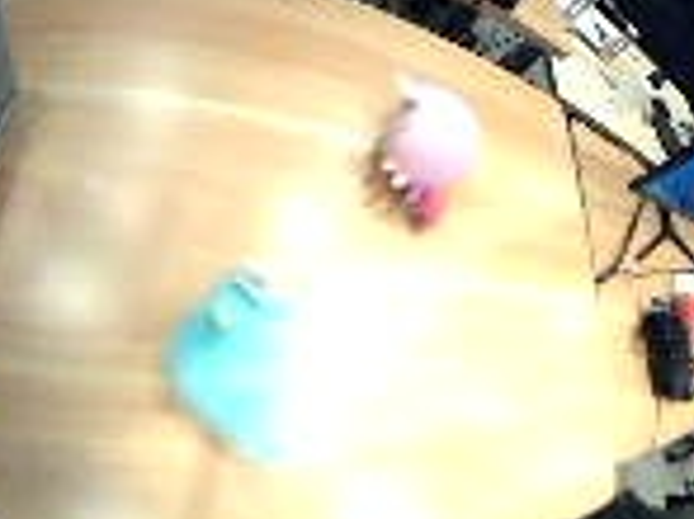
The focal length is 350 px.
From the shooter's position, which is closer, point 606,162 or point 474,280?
point 474,280

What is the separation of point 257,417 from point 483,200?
1.215 ft

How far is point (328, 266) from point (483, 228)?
8.21 inches

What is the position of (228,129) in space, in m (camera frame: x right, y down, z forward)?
(-0.131, -0.133, 0.379)

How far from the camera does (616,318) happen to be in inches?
20.74

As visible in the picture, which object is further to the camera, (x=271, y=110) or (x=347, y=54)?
(x=347, y=54)

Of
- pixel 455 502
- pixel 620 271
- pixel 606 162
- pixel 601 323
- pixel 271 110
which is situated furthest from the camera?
pixel 606 162

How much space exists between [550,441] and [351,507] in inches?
10.25

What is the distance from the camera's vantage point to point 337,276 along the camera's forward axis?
1.196 ft

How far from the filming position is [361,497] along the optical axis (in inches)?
11.82

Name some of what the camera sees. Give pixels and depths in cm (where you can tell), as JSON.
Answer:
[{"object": "light wooden table", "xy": [158, 158]}, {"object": "pink toy", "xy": [427, 148], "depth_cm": 34.8}, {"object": "teal toy", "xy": [228, 360], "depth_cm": 23.4}]

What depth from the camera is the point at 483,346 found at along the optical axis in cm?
38.1

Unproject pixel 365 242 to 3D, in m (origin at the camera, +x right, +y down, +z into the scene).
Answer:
(0.019, -0.017, 0.383)

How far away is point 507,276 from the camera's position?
42.2 centimetres

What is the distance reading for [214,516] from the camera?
268 millimetres

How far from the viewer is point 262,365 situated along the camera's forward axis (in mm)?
243

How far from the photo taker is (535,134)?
20.89 inches

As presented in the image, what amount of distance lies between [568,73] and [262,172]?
0.805 meters
